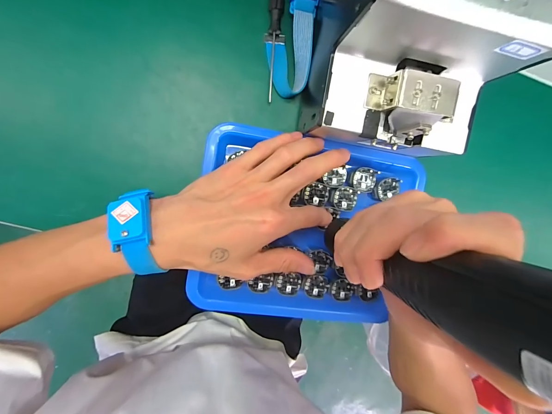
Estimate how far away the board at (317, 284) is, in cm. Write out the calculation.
Edges: (303, 286), (328, 286)
Physical size: about 2.6 cm
Apparent size = 328 - 303 = 25 px
Focal length: about 280 px
Depth = focal length * physical size / apparent size = 280 * 2.6 / 25 = 29.1 cm
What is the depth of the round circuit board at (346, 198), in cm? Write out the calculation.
Edges: (332, 198), (357, 198)
Physical size: about 2.5 cm
Apparent size = 357 - 332 = 25 px
Depth = focal length * physical size / apparent size = 280 * 2.5 / 25 = 28.0 cm
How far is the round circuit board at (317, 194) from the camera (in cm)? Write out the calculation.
Edges: (301, 194), (329, 194)
Physical size: about 2.7 cm
Apparent size = 329 - 301 = 28 px
Depth = focal length * physical size / apparent size = 280 * 2.7 / 28 = 27.0 cm
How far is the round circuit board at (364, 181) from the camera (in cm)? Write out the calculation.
Edges: (350, 180), (376, 180)
Physical size: about 2.6 cm
Apparent size = 376 - 350 = 26 px
Depth = focal length * physical size / apparent size = 280 * 2.6 / 26 = 28.0 cm
